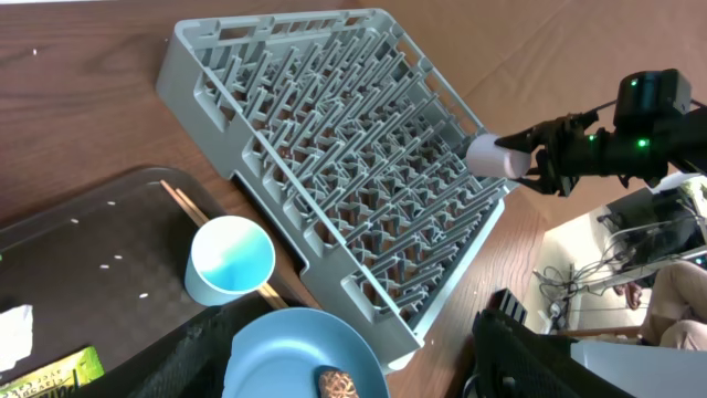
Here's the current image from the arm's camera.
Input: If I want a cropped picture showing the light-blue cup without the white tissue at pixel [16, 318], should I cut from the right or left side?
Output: left
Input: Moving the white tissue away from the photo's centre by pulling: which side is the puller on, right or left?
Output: left
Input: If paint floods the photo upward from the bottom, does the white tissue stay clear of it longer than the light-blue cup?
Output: no
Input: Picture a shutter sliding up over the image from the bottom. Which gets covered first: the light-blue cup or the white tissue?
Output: the white tissue
